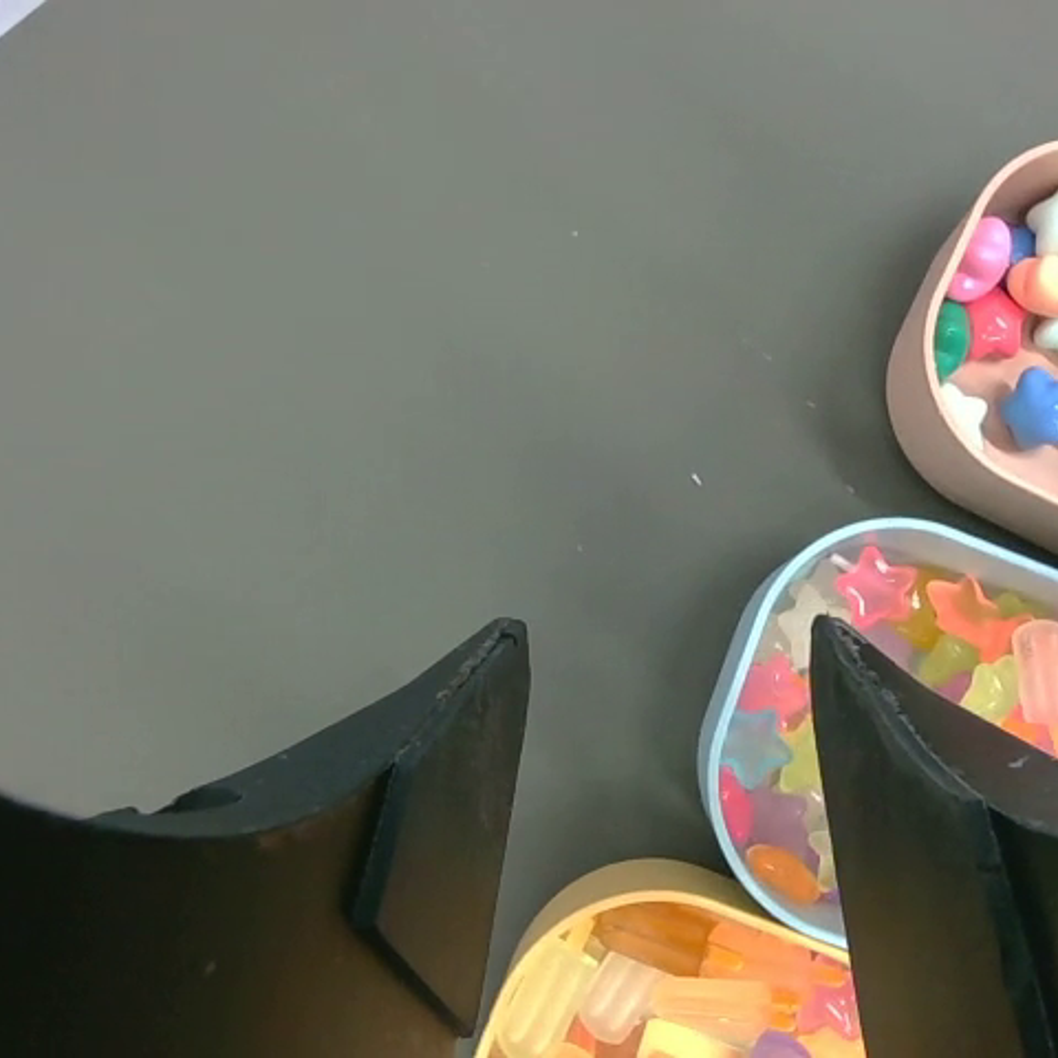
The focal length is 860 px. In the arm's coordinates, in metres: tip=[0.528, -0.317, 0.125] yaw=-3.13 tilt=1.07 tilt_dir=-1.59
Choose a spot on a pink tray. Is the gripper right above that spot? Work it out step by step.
Pink tray: at (1023, 490)
Going straight down, the gripper lands at: (650, 667)
Error right in the picture ≈ 0.092 m
Error up in the picture ≈ 0.042 m
Picture right, in the arm's axes = (cos(yaw), sin(yaw)) = (cos(-3.13), sin(-3.13)) = (-1.000, -0.012)
Picture up, in the arm's axes = (-sin(yaw), cos(yaw)) = (0.012, -1.000)
Move = error right × picture right + error up × picture up = 0.092 × (-1.000, -0.012) + 0.042 × (0.012, -1.000) = (-0.091, -0.043) m
New position = tip + move = (0.528, -0.317) + (-0.091, -0.043) = (0.437, -0.360) m
Distance to move = √((-0.091)² + (-0.043)²) = 0.101 m
Lined up (within 0.02 m)? 0.101 ≥ 0.02, so no
